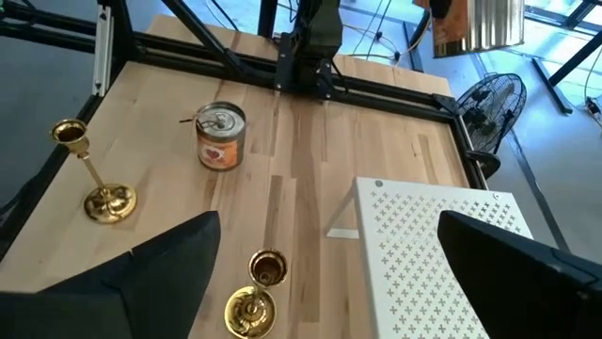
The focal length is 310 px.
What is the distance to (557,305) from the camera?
0.063m

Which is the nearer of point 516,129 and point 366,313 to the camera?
point 366,313

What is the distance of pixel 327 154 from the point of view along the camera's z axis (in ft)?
1.931

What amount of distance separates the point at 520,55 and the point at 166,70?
11.651ft

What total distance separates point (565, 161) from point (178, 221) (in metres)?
2.725

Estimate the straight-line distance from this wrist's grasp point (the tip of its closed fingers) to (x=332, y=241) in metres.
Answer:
0.391

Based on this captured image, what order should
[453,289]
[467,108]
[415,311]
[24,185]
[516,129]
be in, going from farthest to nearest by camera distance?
[516,129]
[467,108]
[24,185]
[453,289]
[415,311]

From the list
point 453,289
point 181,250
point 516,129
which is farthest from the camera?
point 516,129

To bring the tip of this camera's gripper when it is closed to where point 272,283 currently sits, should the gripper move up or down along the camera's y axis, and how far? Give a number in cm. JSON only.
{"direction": "down", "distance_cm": 7.5}

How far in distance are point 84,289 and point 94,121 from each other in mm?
570

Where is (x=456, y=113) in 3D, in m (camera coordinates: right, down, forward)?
(0.356, -0.133, 0.721)

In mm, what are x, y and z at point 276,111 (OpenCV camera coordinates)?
(-63, -118, 623)

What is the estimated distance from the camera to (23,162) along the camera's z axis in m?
0.451

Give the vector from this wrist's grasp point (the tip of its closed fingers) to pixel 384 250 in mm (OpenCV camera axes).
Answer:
(72, 68, 214)

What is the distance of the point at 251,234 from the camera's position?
1.518ft

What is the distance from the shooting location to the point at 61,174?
17.69 inches

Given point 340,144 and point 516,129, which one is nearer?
point 340,144

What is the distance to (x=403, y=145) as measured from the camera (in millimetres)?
651

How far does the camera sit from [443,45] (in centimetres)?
27.1

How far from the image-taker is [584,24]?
3411 mm

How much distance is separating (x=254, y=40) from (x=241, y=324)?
619 mm

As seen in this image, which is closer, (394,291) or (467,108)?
(394,291)

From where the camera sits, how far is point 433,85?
0.800 m

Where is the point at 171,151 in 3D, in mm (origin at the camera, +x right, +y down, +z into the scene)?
(-230, -31, 515)

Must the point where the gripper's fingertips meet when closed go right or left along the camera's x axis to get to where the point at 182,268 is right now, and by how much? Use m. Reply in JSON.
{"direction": "left", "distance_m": 0.043}

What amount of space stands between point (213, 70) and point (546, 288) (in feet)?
2.167

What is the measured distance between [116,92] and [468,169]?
714mm
